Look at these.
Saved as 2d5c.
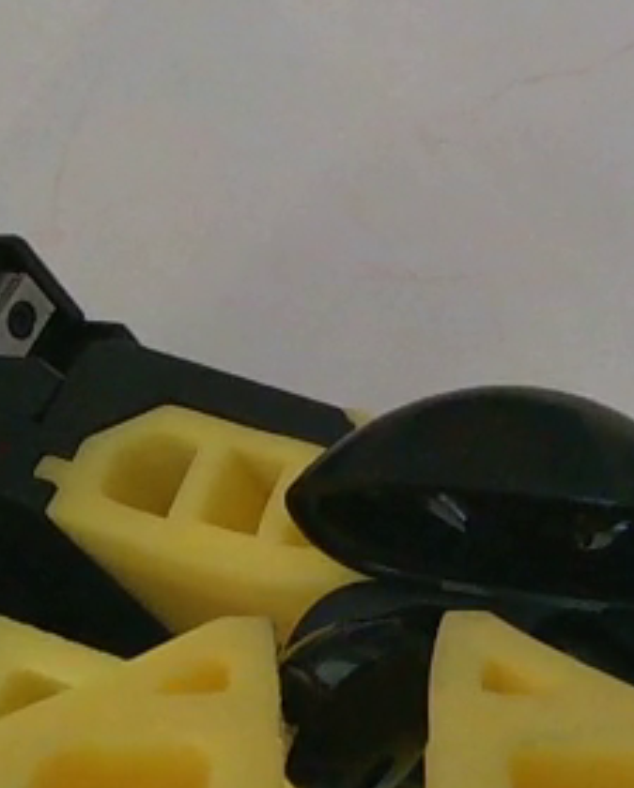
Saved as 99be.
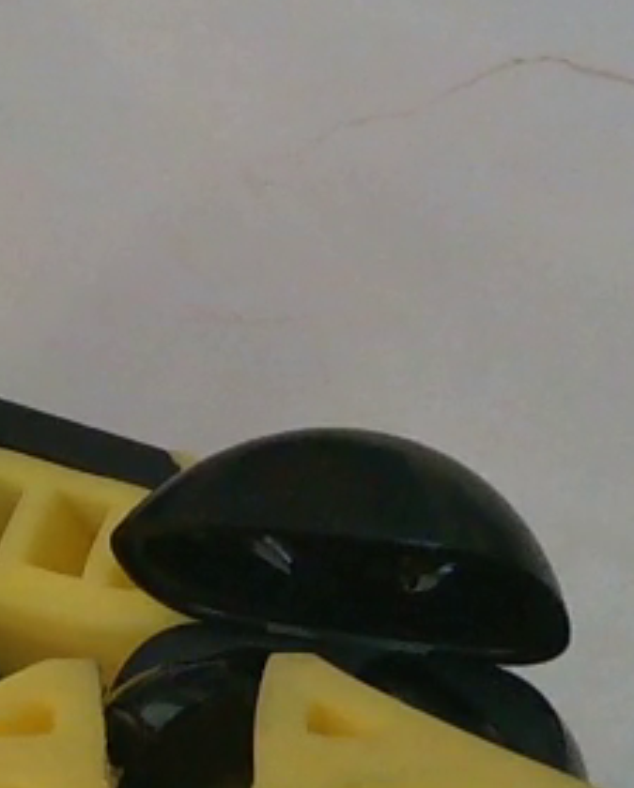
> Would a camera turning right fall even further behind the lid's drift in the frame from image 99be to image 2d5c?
No.
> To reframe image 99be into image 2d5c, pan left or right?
Left.
